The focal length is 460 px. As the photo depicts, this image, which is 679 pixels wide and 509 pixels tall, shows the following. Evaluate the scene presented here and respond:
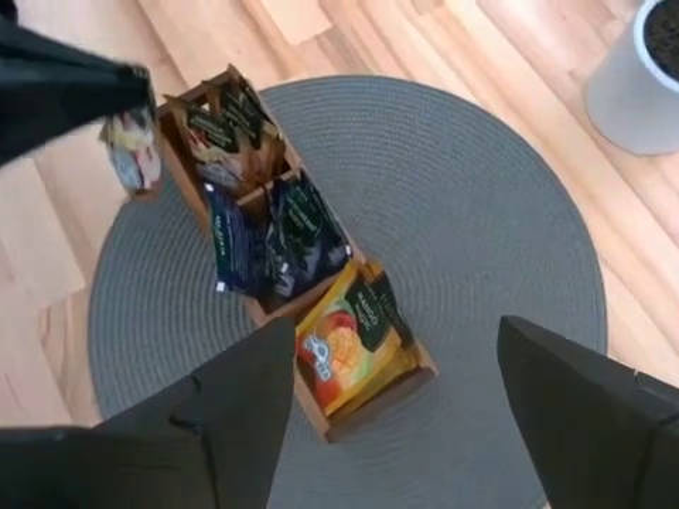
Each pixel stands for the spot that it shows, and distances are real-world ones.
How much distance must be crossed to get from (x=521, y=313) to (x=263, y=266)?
0.18 meters

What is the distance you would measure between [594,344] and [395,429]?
0.15 m

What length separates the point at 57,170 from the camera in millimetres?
377

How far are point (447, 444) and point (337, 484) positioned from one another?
7.7 centimetres

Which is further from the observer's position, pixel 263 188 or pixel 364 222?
pixel 364 222

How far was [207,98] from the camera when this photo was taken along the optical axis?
0.31m

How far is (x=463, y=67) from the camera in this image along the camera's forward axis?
379mm

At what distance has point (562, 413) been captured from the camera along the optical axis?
78 mm

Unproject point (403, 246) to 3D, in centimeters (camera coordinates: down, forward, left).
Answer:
(-0.6, 33.8, -4.8)

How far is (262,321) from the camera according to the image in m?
0.29

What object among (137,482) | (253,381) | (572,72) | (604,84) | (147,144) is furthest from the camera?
(572,72)

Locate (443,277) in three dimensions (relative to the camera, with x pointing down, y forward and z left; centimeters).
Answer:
(1.7, 33.0, -7.6)

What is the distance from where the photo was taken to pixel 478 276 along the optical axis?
328 mm

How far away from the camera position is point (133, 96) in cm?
21.3

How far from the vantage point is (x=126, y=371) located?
32.8 cm

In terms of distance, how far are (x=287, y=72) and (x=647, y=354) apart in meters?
0.35

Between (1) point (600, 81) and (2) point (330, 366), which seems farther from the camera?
(1) point (600, 81)

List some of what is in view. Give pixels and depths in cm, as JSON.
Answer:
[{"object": "round grey woven mat", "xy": [476, 212], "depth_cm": 34.1}]
